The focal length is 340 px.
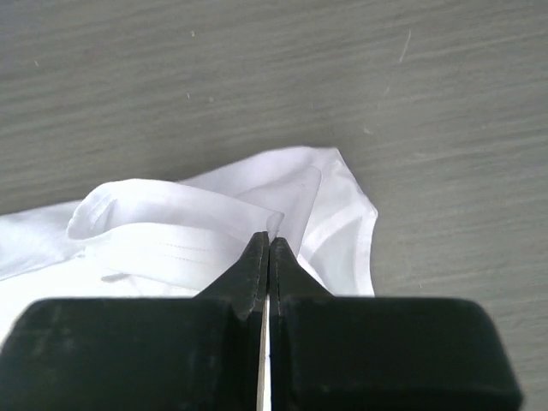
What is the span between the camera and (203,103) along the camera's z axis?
0.994 feet

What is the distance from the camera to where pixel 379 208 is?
29.1 cm

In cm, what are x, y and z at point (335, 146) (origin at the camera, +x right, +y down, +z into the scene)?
(5.2, -5.1, 29.4)

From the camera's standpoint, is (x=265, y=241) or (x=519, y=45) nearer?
(x=265, y=241)

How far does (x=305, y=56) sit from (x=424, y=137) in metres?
0.126

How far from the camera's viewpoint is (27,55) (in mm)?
316

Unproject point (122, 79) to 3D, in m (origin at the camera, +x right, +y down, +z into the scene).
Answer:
(-0.142, -0.117, 0.309)

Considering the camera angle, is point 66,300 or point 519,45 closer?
point 66,300

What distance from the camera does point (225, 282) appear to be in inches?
3.54

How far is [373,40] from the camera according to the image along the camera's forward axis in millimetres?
292

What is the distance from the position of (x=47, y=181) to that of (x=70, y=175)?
24 mm

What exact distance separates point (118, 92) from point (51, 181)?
10.5 centimetres

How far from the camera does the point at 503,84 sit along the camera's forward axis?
284 mm

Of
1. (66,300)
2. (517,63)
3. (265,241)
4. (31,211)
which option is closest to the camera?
(66,300)

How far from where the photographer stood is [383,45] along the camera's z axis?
0.957 feet

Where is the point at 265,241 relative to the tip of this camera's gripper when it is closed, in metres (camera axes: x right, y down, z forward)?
(-0.001, -0.003, -0.017)

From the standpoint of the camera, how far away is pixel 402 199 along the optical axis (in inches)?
11.40

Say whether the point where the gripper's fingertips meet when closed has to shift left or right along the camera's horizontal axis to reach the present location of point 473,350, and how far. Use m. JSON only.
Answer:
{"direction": "right", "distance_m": 0.022}

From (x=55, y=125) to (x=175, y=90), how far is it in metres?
0.120

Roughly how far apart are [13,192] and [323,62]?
315 mm

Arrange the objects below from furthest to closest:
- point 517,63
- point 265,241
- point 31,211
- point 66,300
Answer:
point 31,211
point 517,63
point 265,241
point 66,300

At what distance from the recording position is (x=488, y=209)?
28.4 centimetres

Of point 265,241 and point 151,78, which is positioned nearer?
point 265,241

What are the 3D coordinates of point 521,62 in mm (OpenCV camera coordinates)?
(211, -122, 283)

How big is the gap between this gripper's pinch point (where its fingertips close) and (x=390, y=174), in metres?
0.180

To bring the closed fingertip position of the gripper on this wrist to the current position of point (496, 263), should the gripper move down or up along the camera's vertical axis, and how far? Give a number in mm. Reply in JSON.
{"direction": "down", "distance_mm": 32}

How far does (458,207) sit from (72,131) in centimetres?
35.6
